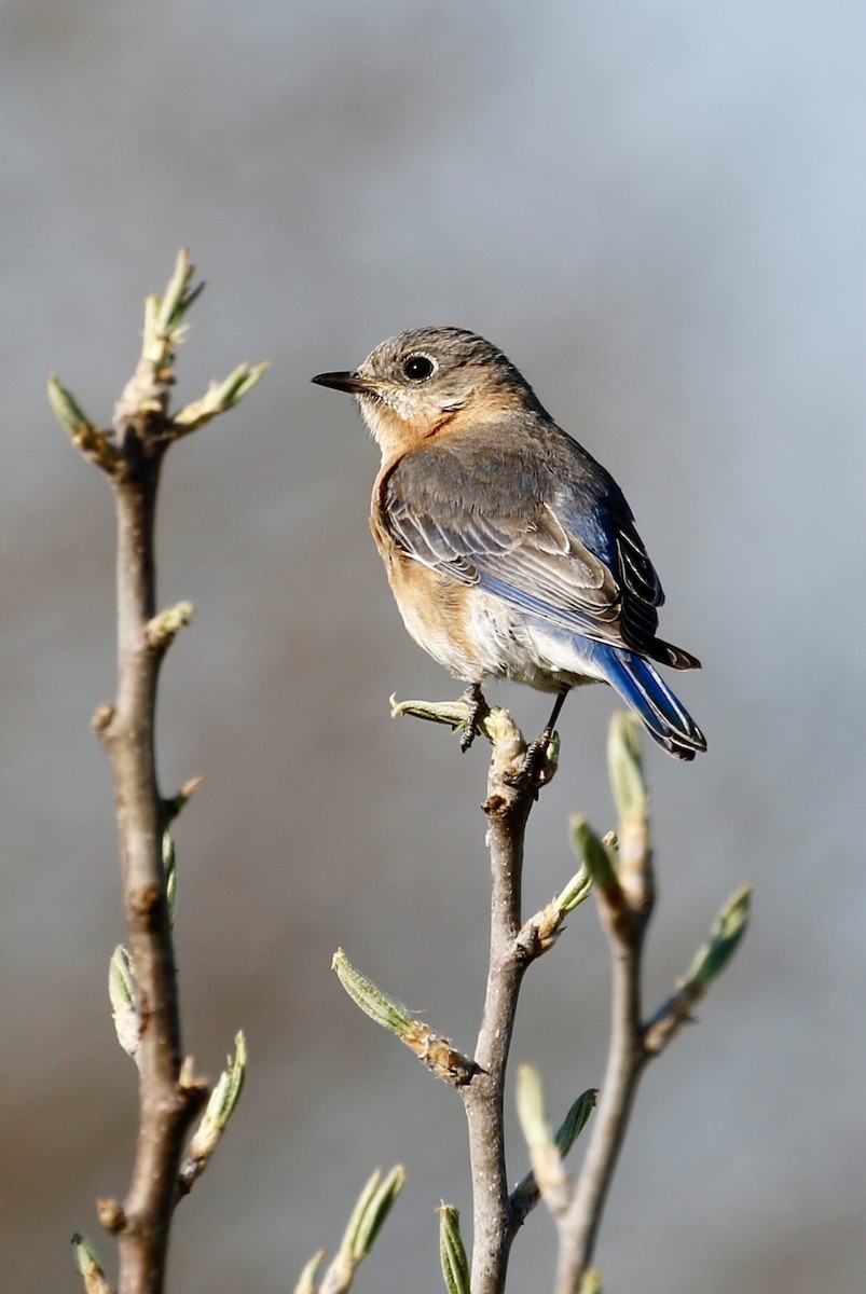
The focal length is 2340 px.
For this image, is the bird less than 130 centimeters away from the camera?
Yes

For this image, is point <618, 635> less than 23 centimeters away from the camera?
No

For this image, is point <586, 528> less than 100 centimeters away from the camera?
Yes

